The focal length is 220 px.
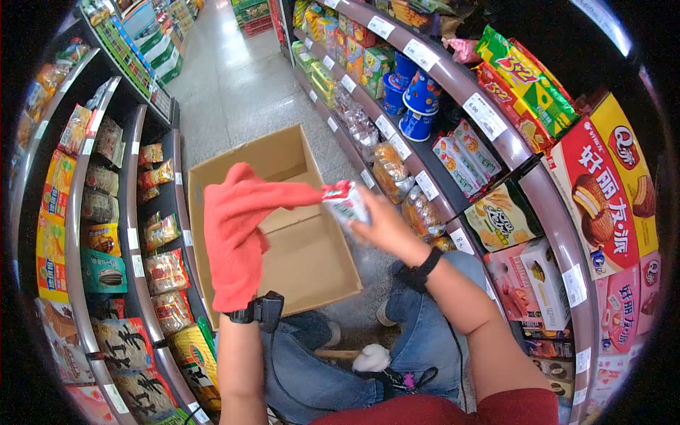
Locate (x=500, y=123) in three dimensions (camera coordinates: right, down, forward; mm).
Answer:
(249, -125, 251)

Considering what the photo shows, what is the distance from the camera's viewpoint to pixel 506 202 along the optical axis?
334mm

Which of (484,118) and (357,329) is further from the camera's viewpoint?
(357,329)

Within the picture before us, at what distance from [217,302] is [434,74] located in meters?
0.53

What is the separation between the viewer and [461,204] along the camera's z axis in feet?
1.66

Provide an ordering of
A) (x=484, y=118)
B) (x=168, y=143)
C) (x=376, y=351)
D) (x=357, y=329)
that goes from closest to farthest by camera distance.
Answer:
1. (x=484, y=118)
2. (x=376, y=351)
3. (x=357, y=329)
4. (x=168, y=143)

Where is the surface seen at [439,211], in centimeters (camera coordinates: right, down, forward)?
(27.8, 1.9, 55.8)

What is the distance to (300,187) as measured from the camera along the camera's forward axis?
1.494 feet

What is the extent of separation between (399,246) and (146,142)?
1.39 m

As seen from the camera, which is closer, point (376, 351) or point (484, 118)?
point (484, 118)

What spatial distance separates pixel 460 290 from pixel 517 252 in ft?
0.64

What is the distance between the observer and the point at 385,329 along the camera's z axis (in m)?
0.74

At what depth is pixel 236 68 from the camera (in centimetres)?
132.0

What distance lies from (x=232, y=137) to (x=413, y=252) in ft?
3.70

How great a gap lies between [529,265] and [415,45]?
478 mm

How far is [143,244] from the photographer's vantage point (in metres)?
0.64

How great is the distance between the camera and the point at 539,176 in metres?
0.22

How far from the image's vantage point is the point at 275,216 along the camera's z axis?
0.91 m

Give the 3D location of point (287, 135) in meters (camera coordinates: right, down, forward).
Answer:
(-0.170, -0.226, 0.674)

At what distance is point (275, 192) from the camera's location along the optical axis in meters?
0.38

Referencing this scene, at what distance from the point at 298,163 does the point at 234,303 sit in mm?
569

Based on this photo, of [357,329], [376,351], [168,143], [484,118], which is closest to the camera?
[484,118]
